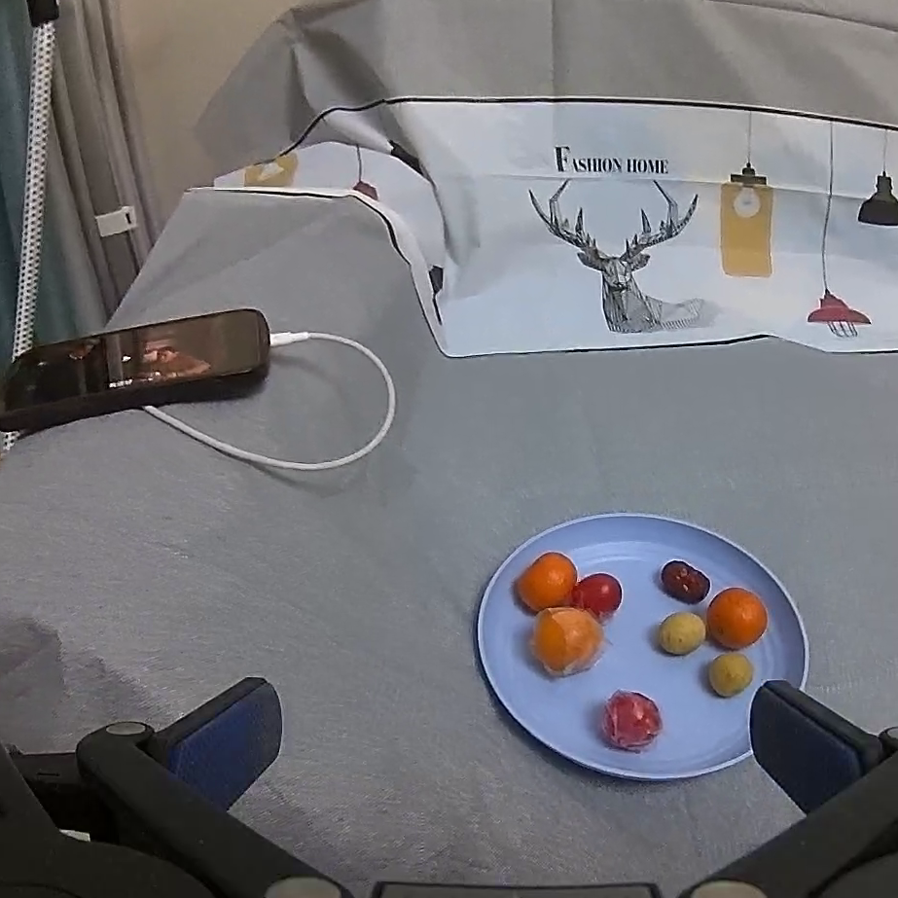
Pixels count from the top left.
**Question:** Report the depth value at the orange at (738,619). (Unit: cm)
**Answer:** About 41.5 cm

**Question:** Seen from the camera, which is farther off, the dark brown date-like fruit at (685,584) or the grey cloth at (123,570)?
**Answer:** The dark brown date-like fruit

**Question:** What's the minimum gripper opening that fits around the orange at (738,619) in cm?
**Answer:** About 3.7 cm

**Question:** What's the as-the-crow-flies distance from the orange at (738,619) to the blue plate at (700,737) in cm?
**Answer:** About 7.6 cm

